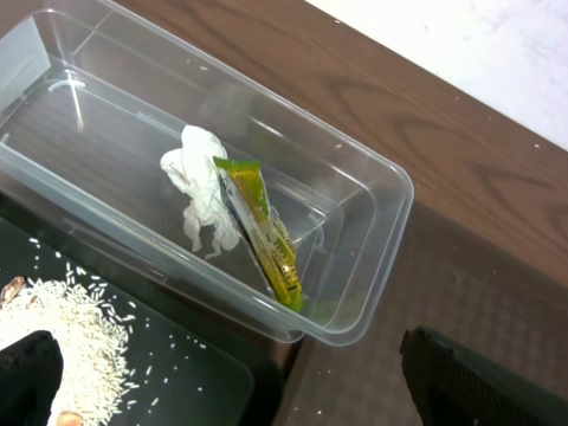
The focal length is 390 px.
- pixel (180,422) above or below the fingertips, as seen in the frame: below
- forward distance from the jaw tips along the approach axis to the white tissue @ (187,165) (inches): 8.9
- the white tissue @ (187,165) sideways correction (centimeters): left 3.3
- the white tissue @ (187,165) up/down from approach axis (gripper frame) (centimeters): down 2.9
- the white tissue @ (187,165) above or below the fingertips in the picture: above
